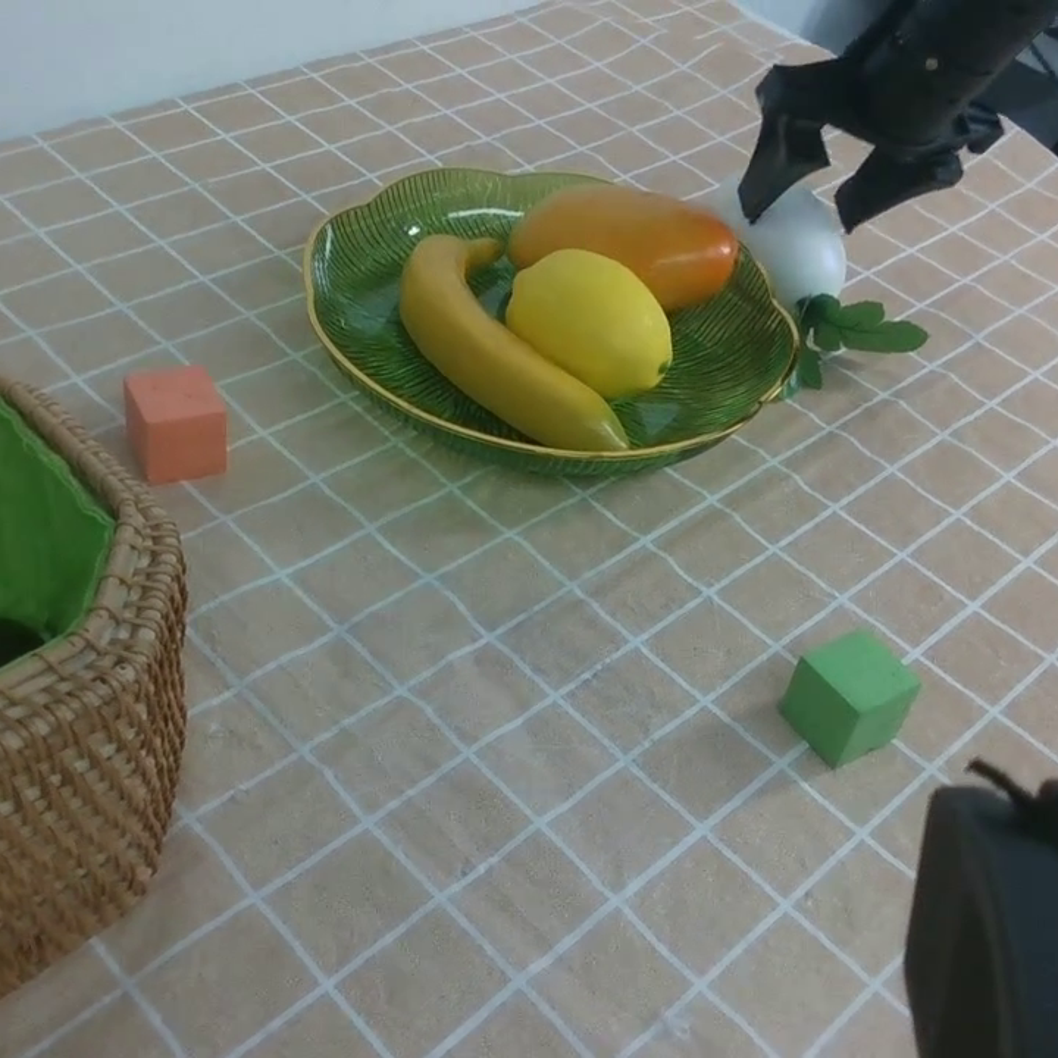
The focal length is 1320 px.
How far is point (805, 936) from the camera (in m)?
0.486
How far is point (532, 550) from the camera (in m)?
0.615
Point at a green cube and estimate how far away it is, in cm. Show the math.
Location: (853, 688)
Edge pixels: (804, 739), (893, 654)
Size in the image = √((893 - 804)² + (739 - 654)²) = 123 px
True size ≈ 5.0 cm
Distance = focal length · true size / size in the image = 1320 · 5.0 / 123 = 53.7 cm
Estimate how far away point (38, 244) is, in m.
0.739
